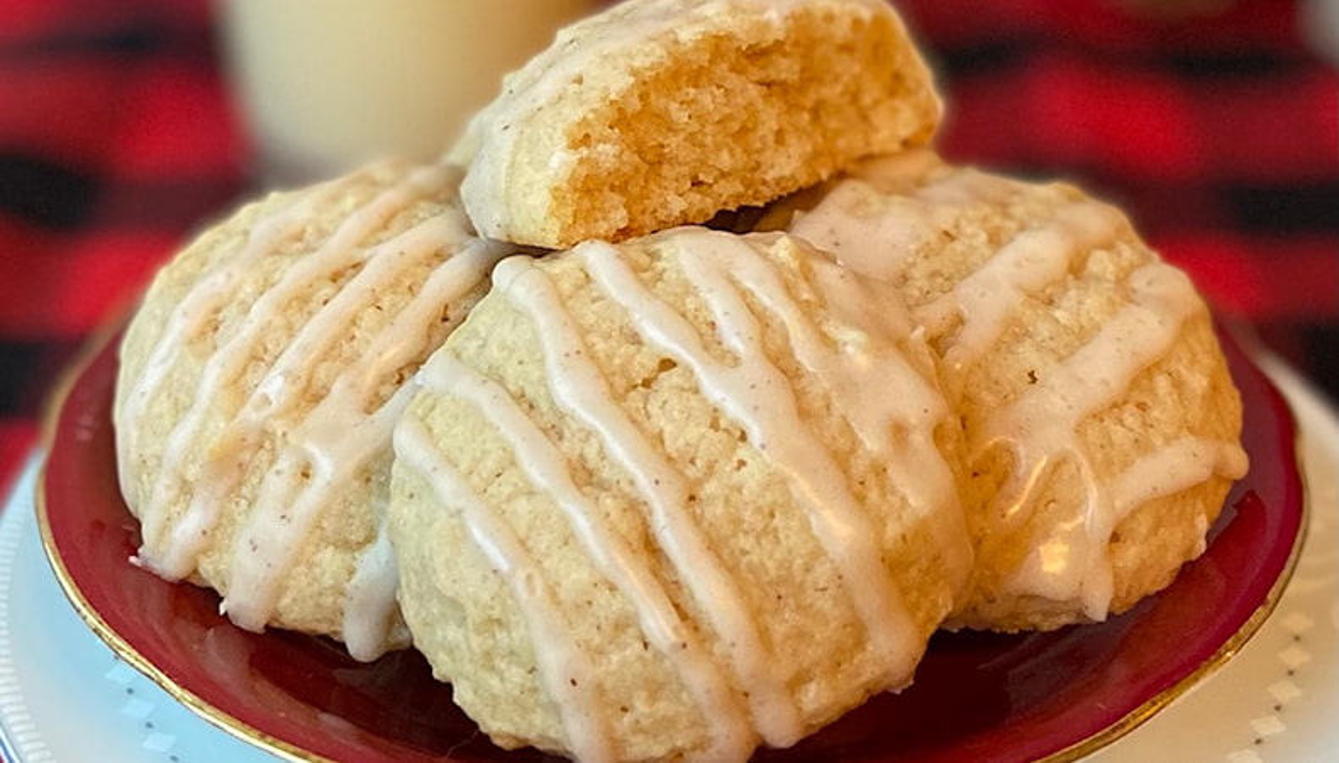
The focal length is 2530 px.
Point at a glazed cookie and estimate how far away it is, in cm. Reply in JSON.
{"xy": [290, 395], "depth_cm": 30.3}
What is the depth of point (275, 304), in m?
0.31
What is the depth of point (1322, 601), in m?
0.33
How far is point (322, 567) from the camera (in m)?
0.30
